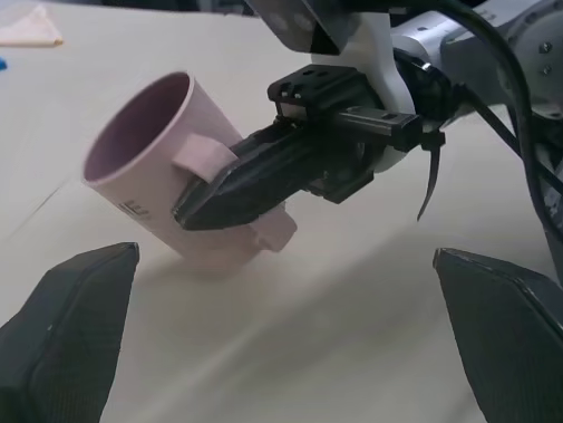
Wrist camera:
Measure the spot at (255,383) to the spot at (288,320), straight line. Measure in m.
Around 0.048 meters.

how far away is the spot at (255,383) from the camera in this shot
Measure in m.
Around 0.251 meters.

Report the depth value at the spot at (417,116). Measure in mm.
Around 187 millimeters.

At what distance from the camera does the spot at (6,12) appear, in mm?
Around 773 millimeters.

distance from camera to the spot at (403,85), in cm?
Around 21.9 centimeters.

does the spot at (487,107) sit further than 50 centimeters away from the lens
Nope.

